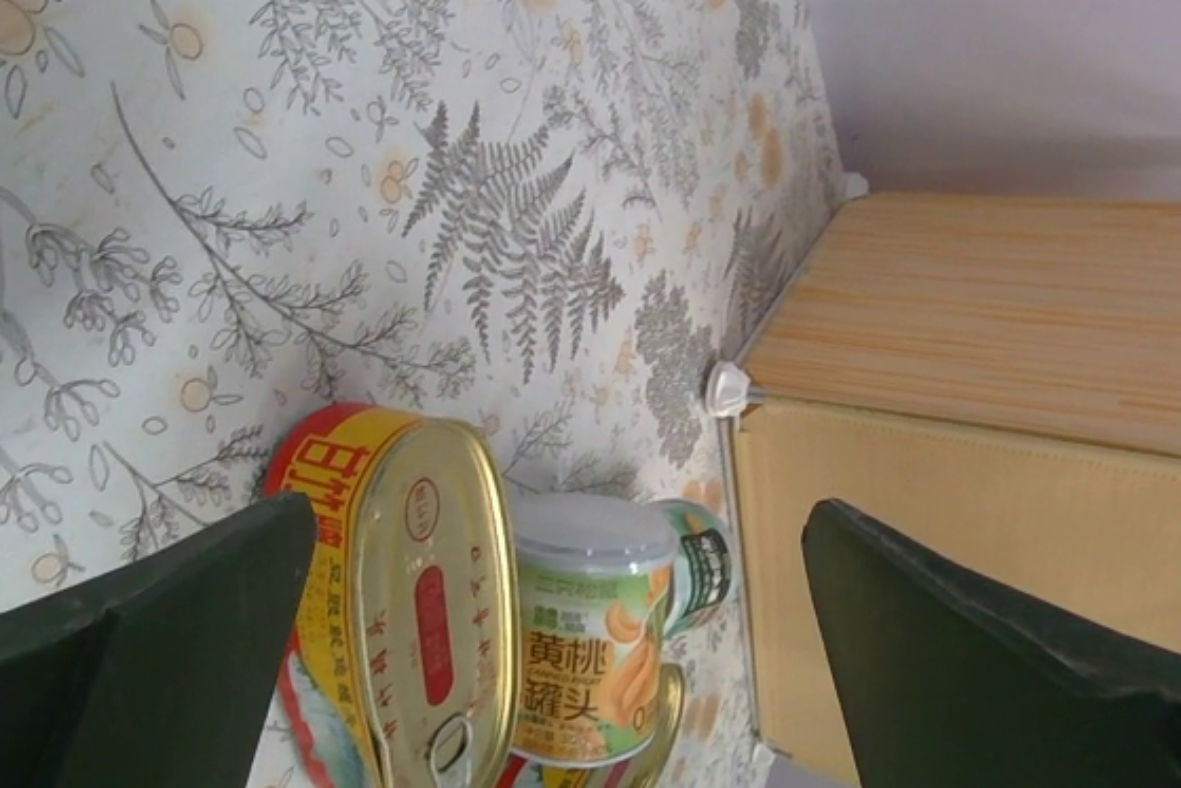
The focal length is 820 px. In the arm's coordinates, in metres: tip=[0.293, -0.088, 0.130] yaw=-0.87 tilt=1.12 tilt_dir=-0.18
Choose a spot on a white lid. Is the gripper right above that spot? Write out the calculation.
White lid: at (598, 535)
Where the gripper would land: (157, 417)
Gap right in the image ≈ 0.134 m
Gap up in the image ≈ -0.070 m
Image right, in the arm's axes = (cos(yaw), sin(yaw)) = (cos(-0.87), sin(-0.87)) = (0.645, -0.764)
Image up, in the arm's axes = (-sin(yaw), cos(yaw)) = (0.764, 0.645)
Move = gap right × image right + gap up × image up = 0.134 × (0.645, -0.764) + (-0.070) × (0.764, 0.645) = (0.033, -0.148) m
New position = tip + move = (0.293, -0.088) + (0.033, -0.148) = (0.326, -0.236) m
Distance to move = √(0.033² + (-0.148)²) = 0.152 m
Lined up (within 0.02 m)? 0.152 ≥ 0.02, so no
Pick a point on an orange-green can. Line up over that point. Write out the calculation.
Orange-green can: at (398, 685)
Where the gripper would land: (157, 417)
Gap right in the image ≈ 0.039 m
Gap up in the image ≈ -0.087 m
Image right, in the arm's axes = (cos(yaw), sin(yaw)) = (cos(-0.87), sin(-0.87)) = (0.645, -0.764)
Image up, in the arm's axes = (-sin(yaw), cos(yaw)) = (0.764, 0.645)
Move = gap right × image right + gap up × image up = 0.039 × (0.645, -0.764) + (-0.087) × (0.764, 0.645) = (-0.041, -0.086) m
New position = tip + move = (0.293, -0.088) + (-0.041, -0.086) = (0.252, -0.174) m
Distance to move = √((-0.041)² + (-0.086)²) = 0.095 m
Lined up to begin with (within 0.02 m)? 0.095 ≥ 0.02, so no
